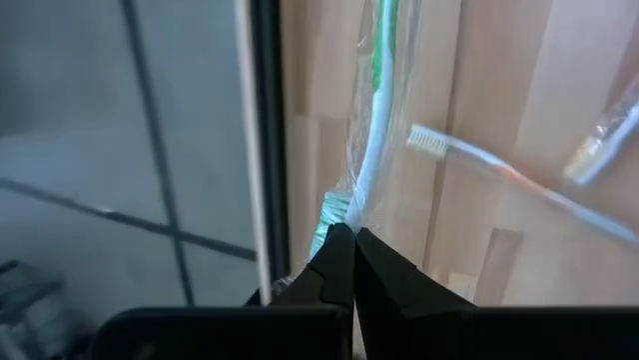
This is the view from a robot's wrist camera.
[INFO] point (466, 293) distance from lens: 29.1 cm
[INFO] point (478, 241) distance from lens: 26.9 cm
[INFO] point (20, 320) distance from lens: 230.0 cm
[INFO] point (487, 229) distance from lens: 26.2 cm
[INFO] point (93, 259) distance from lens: 217.5 cm
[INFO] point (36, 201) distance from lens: 214.9 cm
